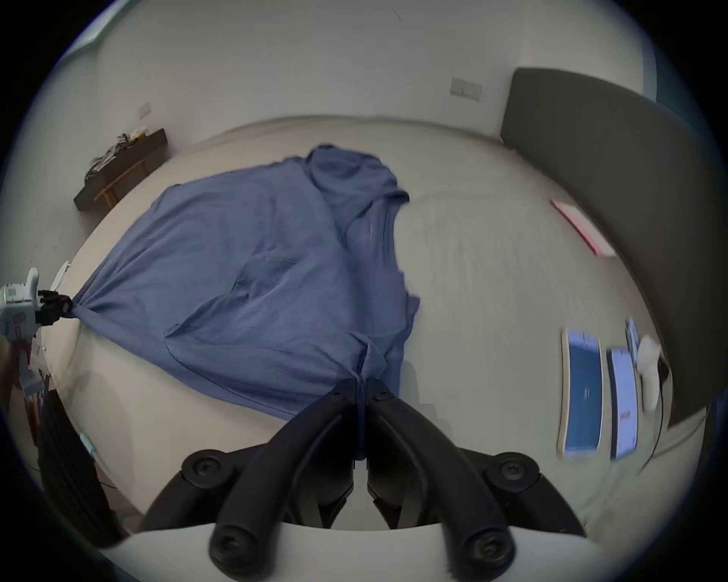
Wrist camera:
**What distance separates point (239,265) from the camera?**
It's 22.1 cm away.

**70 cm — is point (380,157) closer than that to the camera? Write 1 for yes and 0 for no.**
1

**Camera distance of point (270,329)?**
Roughly 17.1 cm.

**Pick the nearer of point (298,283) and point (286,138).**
point (298,283)

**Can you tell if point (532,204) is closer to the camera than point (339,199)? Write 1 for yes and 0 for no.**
0

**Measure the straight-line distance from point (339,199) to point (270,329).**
My estimate is 22.8 cm.

